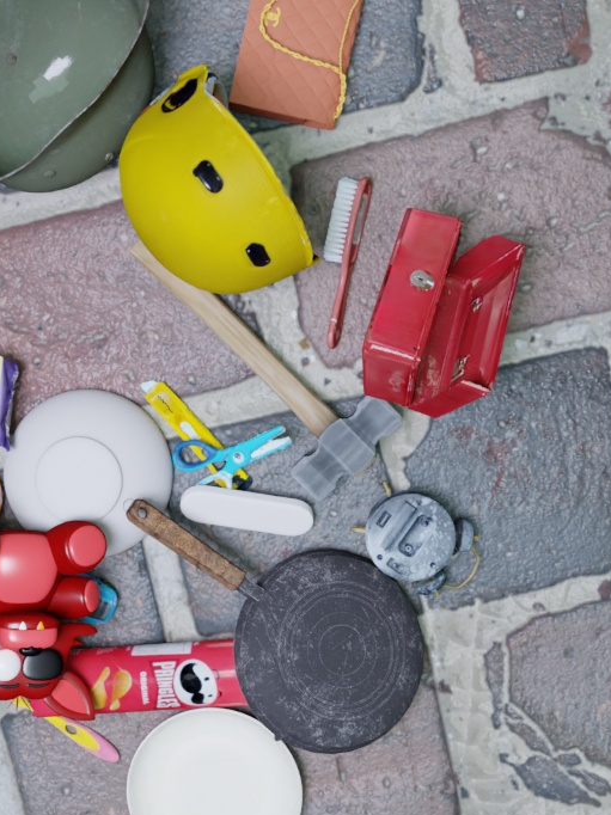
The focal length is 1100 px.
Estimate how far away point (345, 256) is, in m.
1.078
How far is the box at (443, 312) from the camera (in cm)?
102.6
